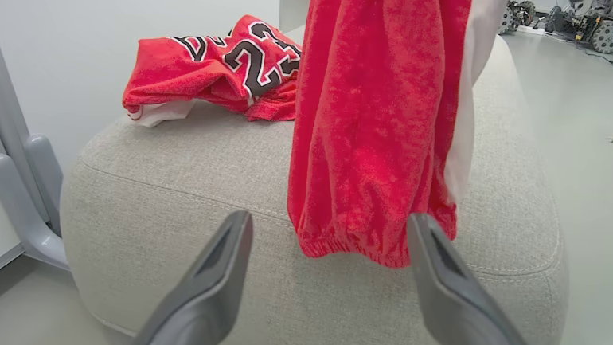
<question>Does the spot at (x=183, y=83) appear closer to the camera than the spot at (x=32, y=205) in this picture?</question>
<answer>yes</answer>
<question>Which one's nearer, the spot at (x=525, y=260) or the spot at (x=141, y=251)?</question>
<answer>It looks like the spot at (x=525, y=260) is nearer.</answer>
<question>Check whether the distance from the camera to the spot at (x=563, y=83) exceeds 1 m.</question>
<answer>yes</answer>
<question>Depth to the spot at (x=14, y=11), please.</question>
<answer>The depth is 0.626 m.</answer>
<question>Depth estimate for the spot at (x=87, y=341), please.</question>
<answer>The spot at (x=87, y=341) sits about 0.601 m away.</answer>
